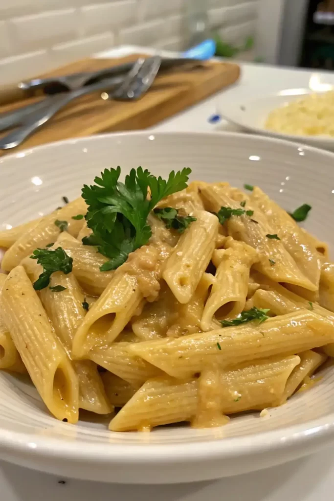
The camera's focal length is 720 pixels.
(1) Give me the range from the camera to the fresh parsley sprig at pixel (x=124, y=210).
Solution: The fresh parsley sprig at pixel (x=124, y=210) sits about 20.5 cm away.
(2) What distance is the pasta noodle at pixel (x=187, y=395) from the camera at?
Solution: Roughly 18.6 cm.
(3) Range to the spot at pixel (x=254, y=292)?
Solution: It's about 21.2 cm away.
